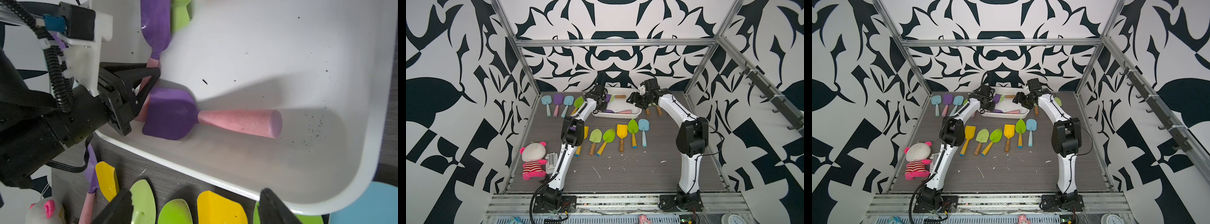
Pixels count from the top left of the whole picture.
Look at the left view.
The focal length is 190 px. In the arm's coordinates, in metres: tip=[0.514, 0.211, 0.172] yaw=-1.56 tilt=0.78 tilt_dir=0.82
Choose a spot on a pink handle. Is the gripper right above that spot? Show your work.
Pink handle: at (241, 122)
Spot straight below the gripper: (272, 145)
Error right in the image ≈ -0.027 m
Error up in the image ≈ 0.023 m
Image right, in the arm's axes = (cos(yaw), sin(yaw)) = (cos(-1.56), sin(-1.56)) = (0.011, -1.000)
Image up, in the arm's axes = (-sin(yaw), cos(yaw)) = (1.000, 0.011)
Move = error right × image right + error up × image up = -0.027 × (0.011, -1.000) + 0.023 × (1.000, 0.011) = (0.023, 0.027) m
New position = tip + move = (0.514, 0.211) + (0.023, 0.027) = (0.537, 0.238) m
Distance to move = √(0.023² + 0.027²) = 0.035 m
Lined up (within 0.02 m)? 0.035 ≥ 0.02, so no
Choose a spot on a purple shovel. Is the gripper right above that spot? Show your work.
Purple shovel: at (156, 15)
Spot straight below the gripper: (272, 145)
Error right in the image ≈ -0.161 m
Error up in the image ≈ 0.166 m
Image right, in the arm's axes = (cos(yaw), sin(yaw)) = (cos(-1.56), sin(-1.56)) = (0.011, -1.000)
Image up, in the arm's axes = (-sin(yaw), cos(yaw)) = (1.000, 0.011)
Move = error right × image right + error up × image up = -0.161 × (0.011, -1.000) + 0.166 × (1.000, 0.011) = (0.164, 0.163) m
New position = tip + move = (0.514, 0.211) + (0.164, 0.163) = (0.678, 0.374) m
Distance to move = √(0.164² + 0.163²) = 0.231 m
Lined up (within 0.02 m)? 0.231 ≥ 0.02, so no
